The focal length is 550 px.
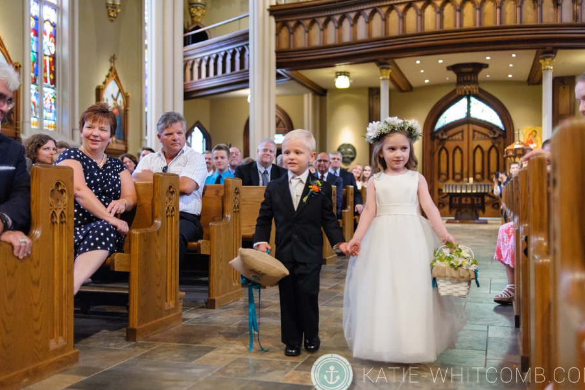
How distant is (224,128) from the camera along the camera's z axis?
18.8 m

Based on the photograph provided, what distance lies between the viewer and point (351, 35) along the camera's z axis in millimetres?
11715

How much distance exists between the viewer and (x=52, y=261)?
2.72 m

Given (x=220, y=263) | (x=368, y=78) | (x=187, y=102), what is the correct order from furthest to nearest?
1. (x=187, y=102)
2. (x=368, y=78)
3. (x=220, y=263)

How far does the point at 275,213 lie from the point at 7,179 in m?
1.38

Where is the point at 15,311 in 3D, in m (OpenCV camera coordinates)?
(-1.23, 0.52, 2.44)

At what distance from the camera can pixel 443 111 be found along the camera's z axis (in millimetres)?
15772

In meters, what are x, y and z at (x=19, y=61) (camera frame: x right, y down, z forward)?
(-5.46, -2.65, 10.96)

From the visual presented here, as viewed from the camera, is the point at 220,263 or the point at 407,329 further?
the point at 220,263

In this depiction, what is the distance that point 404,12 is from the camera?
11259mm

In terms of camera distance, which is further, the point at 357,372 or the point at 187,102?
the point at 187,102

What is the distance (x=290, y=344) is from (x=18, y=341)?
1335 mm

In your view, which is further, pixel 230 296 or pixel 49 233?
pixel 230 296

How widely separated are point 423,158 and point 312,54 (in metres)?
5.66

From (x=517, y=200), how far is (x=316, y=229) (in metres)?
1.22

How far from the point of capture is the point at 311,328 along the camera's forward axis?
3.03 metres

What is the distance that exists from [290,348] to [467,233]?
907 centimetres

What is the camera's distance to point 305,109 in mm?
16364

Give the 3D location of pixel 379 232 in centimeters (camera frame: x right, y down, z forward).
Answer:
(47, 20, 296)

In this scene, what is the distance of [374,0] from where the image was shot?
11.4 meters

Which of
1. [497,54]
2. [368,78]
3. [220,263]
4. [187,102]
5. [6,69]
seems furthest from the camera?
[187,102]

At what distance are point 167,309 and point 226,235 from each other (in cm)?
102

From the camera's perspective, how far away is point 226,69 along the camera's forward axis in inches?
546
